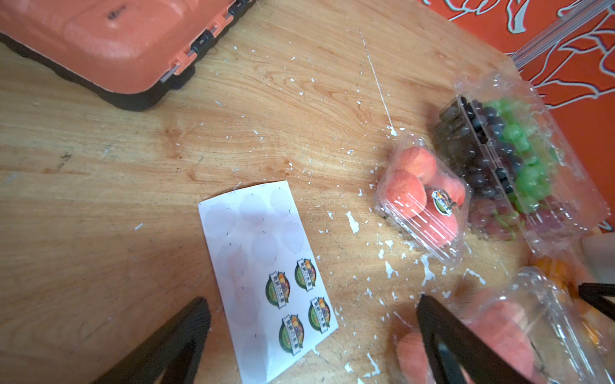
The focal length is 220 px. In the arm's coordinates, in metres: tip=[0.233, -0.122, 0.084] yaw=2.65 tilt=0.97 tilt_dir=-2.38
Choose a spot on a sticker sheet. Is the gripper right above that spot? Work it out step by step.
Sticker sheet: at (278, 308)
Going straight down, the gripper lands at: (270, 301)
Gap right in the picture ≈ 0.007 m
Gap up in the picture ≈ -0.004 m
Picture right, in the arm's axes = (cos(yaw), sin(yaw)) = (cos(2.65), sin(2.65)) = (-0.882, 0.472)
Picture up, in the arm's axes = (-sin(yaw), cos(yaw)) = (-0.472, -0.882)
Move = gap right · picture right + gap up · picture up = 0.007 · (-0.882, 0.472) + (-0.004) · (-0.472, -0.882) = (-0.004, 0.007) m
Target = tip + move = (0.233, -0.122) + (-0.004, 0.007) = (0.229, -0.115) m
Length of the move = √((-0.004)² + 0.007²) = 0.008 m
Lined up (within 0.02 m)? 0.008 < 0.02, so yes
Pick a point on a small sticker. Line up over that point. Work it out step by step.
Small sticker: at (319, 314)
Going straight down, the gripper lands at: (270, 301)
Gap right in the picture ≈ 0.039 m
Gap up in the picture ≈ -0.009 m
Picture right, in the arm's axes = (cos(yaw), sin(yaw)) = (cos(2.65), sin(2.65)) = (-0.882, 0.472)
Picture up, in the arm's axes = (-sin(yaw), cos(yaw)) = (-0.472, -0.882)
Move = gap right · picture right + gap up · picture up = 0.039 · (-0.882, 0.472) + (-0.009) · (-0.472, -0.882) = (-0.030, 0.026) m
Target = tip + move = (0.233, -0.122) + (-0.030, 0.026) = (0.203, -0.096) m
Length of the move = √((-0.030)² + 0.026²) = 0.040 m
Lined up to begin with (within 0.02 m)? 0.040 ≥ 0.02, so no
